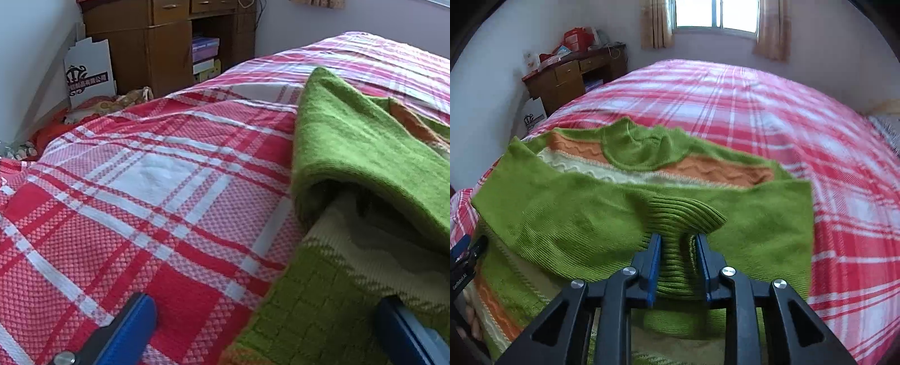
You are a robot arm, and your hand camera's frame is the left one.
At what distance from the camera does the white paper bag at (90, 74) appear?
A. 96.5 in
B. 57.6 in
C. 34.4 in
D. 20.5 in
B.
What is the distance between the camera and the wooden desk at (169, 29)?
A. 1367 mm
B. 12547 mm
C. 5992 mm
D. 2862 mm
A.
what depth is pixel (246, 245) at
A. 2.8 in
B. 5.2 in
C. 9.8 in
B.
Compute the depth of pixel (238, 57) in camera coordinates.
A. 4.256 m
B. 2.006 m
B.
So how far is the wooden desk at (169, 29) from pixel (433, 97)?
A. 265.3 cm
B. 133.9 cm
B.
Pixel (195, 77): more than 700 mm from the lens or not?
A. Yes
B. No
A.
